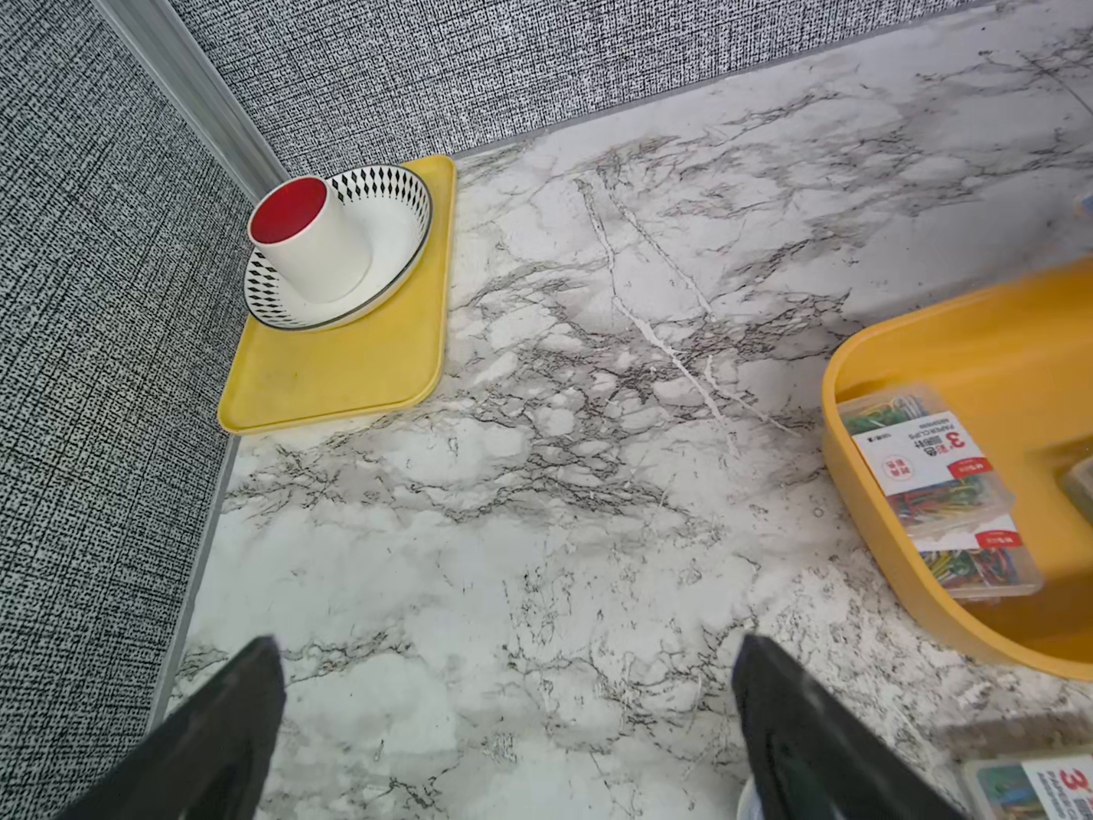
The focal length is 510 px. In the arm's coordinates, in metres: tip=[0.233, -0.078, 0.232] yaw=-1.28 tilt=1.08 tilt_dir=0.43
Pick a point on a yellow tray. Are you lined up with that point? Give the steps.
Yellow tray: at (1073, 362)
Going straight down, the gripper lands at: (605, 710)
Error right in the picture ~ 0.286 m
Error up in the picture ~ 0.154 m
Picture right, in the arm's axes = (cos(yaw), sin(yaw)) = (cos(-1.28), sin(-1.28)) = (0.287, -0.958)
Picture up, in the arm's axes = (-sin(yaw), cos(yaw)) = (0.958, 0.287)
Move = error right * picture right + error up * picture up = 0.286 * (0.287, -0.958) + 0.154 * (0.958, 0.287) = (0.230, -0.230) m
New position = tip + move = (0.233, -0.078) + (0.230, -0.230) = (0.463, -0.308) m
Distance to move = sqrt(0.230**2 + (-0.230)**2) = 0.325 m
Lined up (within 0.02 m)? 0.325 >= 0.02, so no
